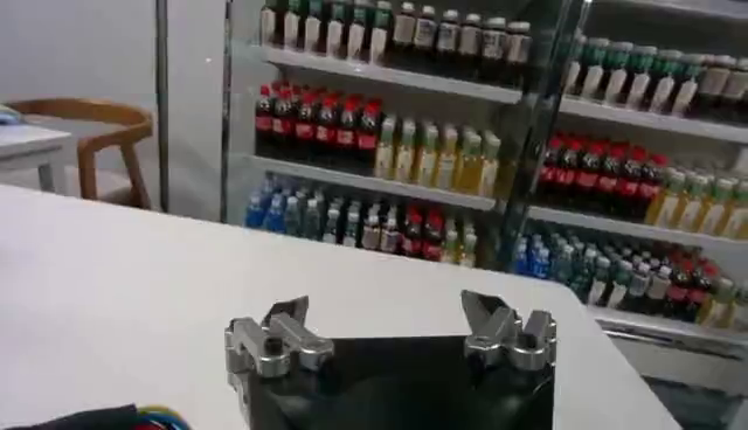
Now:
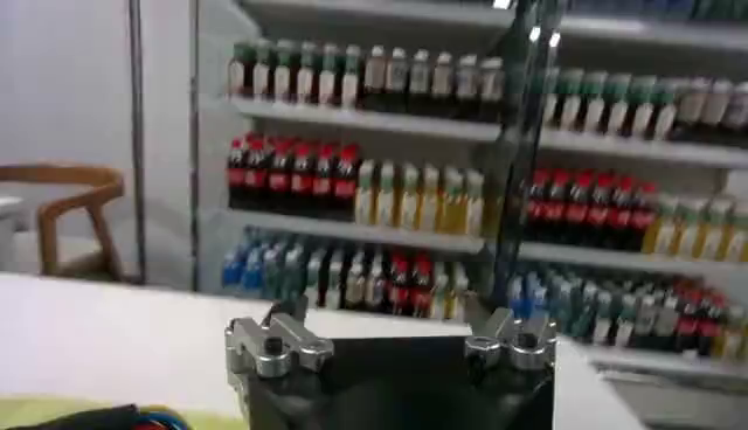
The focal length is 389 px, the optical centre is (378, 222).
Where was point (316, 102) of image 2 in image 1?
[344, 54]
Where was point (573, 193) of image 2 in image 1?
[586, 160]
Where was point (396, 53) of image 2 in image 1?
[427, 9]
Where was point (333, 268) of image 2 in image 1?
[351, 216]
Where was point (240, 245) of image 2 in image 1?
[263, 190]
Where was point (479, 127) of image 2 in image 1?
[501, 90]
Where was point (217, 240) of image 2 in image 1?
[243, 183]
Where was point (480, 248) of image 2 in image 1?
[492, 207]
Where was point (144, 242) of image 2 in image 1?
[166, 182]
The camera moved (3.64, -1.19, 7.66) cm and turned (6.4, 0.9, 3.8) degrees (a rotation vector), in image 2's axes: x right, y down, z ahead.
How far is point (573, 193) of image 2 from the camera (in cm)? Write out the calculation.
Match in image 1: (586, 160)
Lens distortion: small
Corrected for the turn = (586, 160) rotated by (-6.4, -0.9, -3.8) degrees = (572, 191)
Shift in y = 191 - 193 = -2 px, too small to triangulate
Depth by eye ≈ 123.7 cm
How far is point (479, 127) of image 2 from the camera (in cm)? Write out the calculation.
Match in image 1: (501, 90)
Lens distortion: small
Corrected for the turn = (501, 90) rotated by (-6.4, -0.9, -3.8) degrees = (483, 130)
Shift in x = 483 - 479 = 4 px, too small to triangulate
Depth by eye ≈ 119.4 cm
